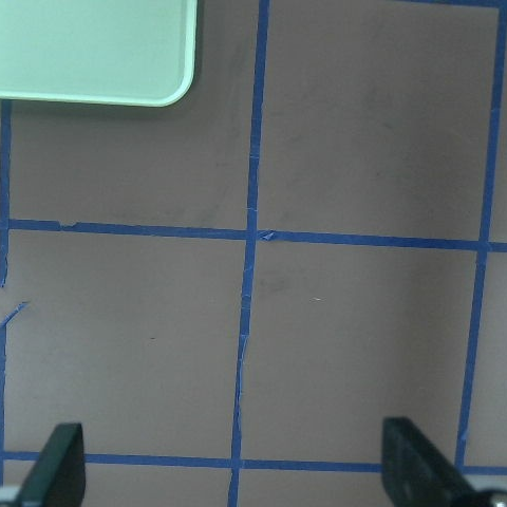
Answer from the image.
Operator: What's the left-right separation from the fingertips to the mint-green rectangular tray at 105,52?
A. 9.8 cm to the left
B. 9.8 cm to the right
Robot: A
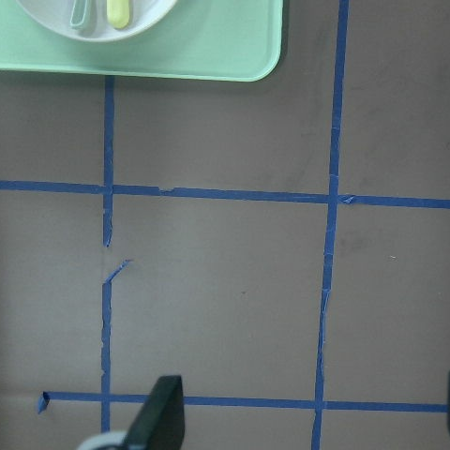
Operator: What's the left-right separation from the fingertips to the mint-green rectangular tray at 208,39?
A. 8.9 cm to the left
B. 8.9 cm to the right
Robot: A
